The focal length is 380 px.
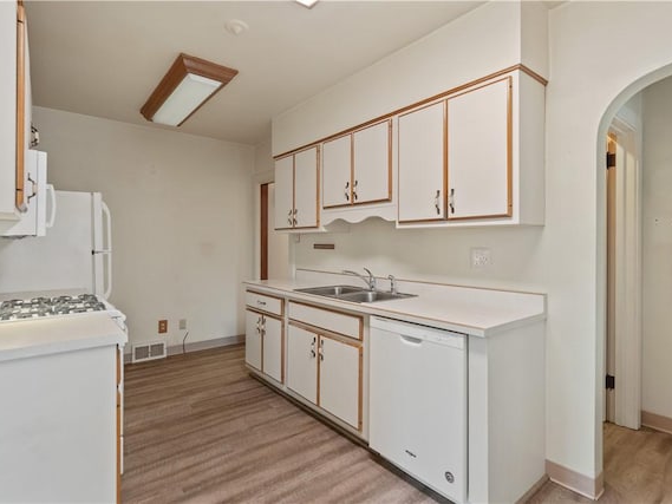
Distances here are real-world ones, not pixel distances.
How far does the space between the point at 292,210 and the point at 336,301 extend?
126 centimetres

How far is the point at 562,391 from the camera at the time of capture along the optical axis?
6.60ft

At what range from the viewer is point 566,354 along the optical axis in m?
2.00

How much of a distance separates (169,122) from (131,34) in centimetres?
135

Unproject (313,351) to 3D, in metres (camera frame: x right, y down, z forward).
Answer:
(-0.16, 0.71, 2.69)

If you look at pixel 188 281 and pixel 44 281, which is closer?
pixel 44 281

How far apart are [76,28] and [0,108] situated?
47.4 inches

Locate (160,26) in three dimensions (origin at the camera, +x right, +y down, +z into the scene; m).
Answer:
(-1.03, -1.32, 2.21)

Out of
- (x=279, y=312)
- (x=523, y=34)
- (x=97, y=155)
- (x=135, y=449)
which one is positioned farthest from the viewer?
(x=97, y=155)

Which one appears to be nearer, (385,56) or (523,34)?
(523,34)

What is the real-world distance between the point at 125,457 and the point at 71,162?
291 cm

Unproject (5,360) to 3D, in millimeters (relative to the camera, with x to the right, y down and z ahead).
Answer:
(-1202, 395, 1370)

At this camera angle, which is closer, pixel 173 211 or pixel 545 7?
pixel 545 7

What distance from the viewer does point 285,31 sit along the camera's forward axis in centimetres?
226

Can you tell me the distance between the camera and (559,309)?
202 centimetres

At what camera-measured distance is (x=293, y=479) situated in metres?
2.04

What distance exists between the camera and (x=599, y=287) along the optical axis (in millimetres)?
1897

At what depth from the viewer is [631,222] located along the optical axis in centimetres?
258

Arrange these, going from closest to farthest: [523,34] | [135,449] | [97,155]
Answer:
[523,34] < [135,449] < [97,155]

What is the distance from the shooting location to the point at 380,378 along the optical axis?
212 cm

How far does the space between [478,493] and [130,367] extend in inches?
138

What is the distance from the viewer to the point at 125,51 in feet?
8.18

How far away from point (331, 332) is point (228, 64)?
6.56ft
